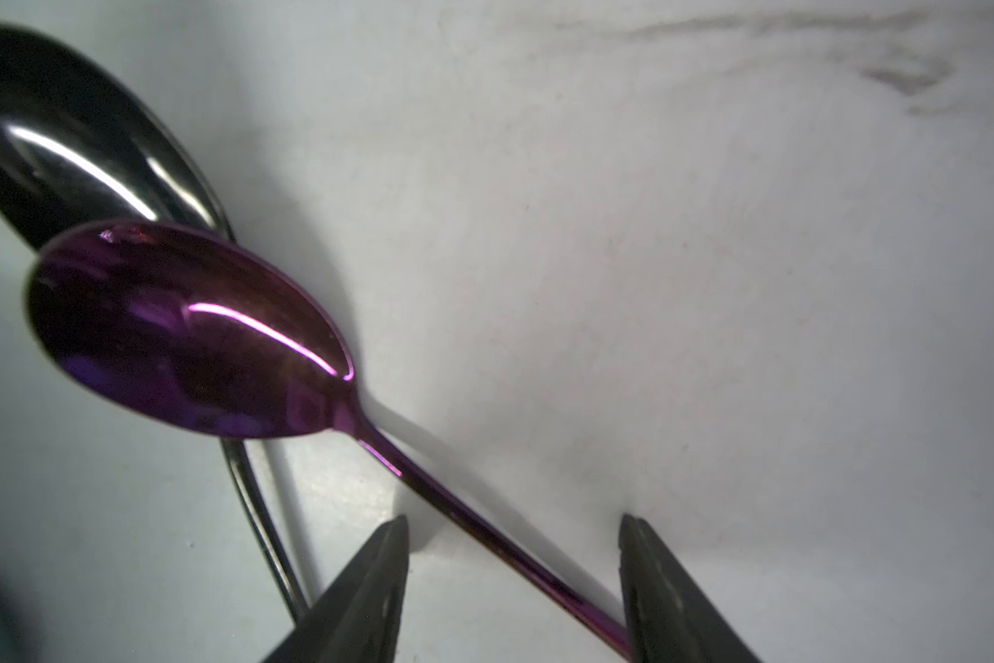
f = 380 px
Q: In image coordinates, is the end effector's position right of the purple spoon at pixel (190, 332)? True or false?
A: True.
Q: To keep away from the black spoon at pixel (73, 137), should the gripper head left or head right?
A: right
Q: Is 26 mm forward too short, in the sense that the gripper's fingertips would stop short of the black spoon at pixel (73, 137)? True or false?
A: False.
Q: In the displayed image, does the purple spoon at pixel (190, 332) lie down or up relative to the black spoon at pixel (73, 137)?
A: down
